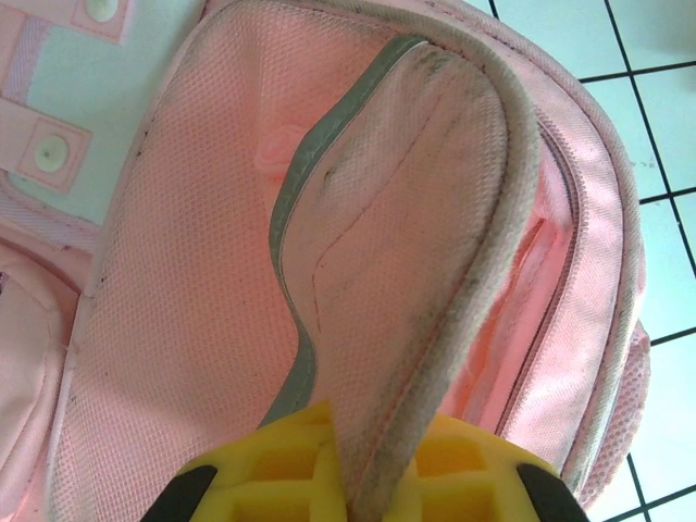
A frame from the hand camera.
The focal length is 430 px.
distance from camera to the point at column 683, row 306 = 12.2 inches
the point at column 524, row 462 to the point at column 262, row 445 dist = 1.6 inches
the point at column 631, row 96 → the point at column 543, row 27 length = 3.4 inches
